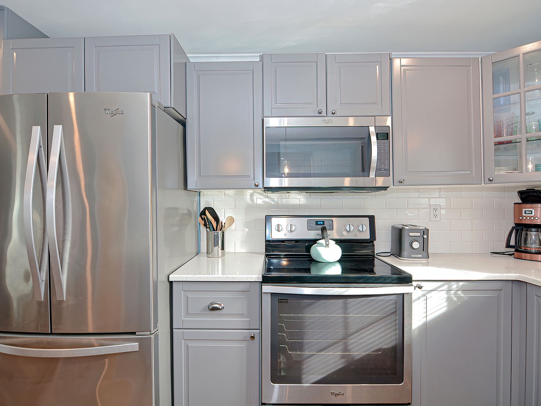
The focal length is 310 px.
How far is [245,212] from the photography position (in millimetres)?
2405

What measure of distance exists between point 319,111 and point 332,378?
1.57m

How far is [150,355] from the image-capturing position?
1552mm

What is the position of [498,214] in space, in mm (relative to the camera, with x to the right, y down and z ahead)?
(1705, 89, 2358)

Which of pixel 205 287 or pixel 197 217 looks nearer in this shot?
pixel 205 287

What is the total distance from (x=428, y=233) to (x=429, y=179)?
0.53m

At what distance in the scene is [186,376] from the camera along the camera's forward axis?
5.62 feet

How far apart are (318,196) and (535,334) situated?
4.73 ft

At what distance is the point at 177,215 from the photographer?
6.24 ft

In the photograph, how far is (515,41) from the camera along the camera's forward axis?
2.20 m

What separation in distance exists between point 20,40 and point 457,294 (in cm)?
288

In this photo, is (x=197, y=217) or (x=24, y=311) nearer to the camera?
(x=24, y=311)

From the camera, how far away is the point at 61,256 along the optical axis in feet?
4.97

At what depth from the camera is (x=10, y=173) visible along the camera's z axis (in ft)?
5.04

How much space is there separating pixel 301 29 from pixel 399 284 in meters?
1.68

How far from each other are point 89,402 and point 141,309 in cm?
53

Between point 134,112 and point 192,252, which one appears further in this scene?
point 192,252

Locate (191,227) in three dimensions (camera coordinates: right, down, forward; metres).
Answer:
(-0.55, 0.18, 2.20)

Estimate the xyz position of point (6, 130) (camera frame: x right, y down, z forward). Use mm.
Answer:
(-1297, -357, 1535)

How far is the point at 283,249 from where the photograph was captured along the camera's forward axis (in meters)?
2.22

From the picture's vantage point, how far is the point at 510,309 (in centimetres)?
171
